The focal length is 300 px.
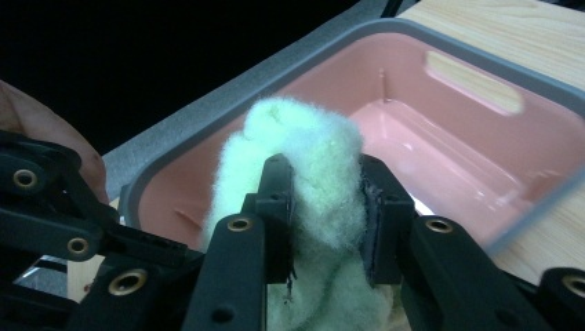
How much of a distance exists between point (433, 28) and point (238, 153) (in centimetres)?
35.7

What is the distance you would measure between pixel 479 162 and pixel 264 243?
247 millimetres

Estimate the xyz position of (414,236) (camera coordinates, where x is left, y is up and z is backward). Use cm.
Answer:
(-2.8, -1.6, -6.8)

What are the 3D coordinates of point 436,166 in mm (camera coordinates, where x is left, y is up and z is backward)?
(-125, -1, -259)

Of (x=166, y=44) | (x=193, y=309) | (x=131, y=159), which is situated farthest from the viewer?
(x=131, y=159)

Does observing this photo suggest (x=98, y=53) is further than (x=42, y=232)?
Yes

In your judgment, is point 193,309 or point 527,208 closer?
point 193,309

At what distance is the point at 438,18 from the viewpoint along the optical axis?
0.371 m

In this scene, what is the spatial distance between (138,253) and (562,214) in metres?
0.268

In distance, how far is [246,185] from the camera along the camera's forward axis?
10.4cm

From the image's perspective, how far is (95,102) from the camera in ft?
2.795

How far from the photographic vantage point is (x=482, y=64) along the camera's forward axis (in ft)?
0.665

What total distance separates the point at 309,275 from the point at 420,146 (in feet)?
0.743

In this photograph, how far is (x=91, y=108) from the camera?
858mm

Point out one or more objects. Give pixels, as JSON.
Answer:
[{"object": "glove", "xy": [311, 138]}]

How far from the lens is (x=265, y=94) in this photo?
0.833 ft

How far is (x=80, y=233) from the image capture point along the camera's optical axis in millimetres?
68

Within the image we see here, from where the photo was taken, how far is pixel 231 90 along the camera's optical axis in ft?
3.872
